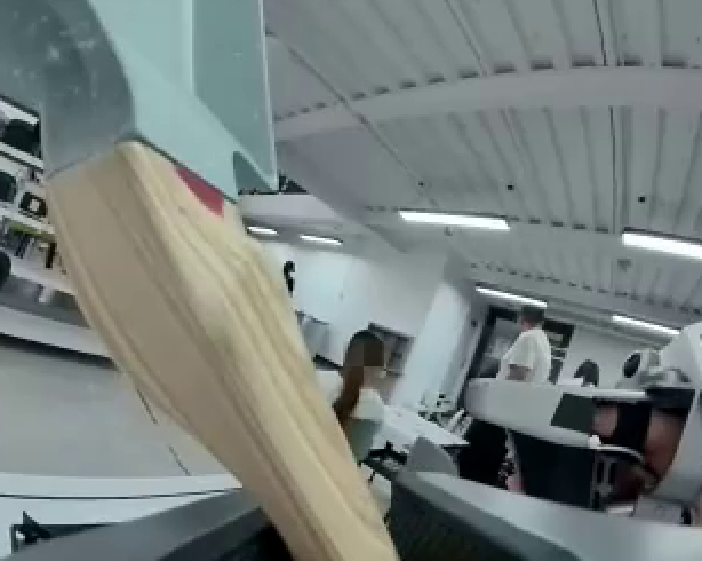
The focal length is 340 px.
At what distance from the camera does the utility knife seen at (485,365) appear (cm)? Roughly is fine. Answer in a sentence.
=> I can't see the utility knife here.
Estimate how far from the lens the handle seen at (248,394) is. I need it in cm. Roughly is fine. Answer in a sentence.
=> The depth at the handle seen at (248,394) is 7 cm.
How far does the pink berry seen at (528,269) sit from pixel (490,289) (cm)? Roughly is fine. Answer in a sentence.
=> No pink berry in view, so I can't say.
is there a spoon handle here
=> no
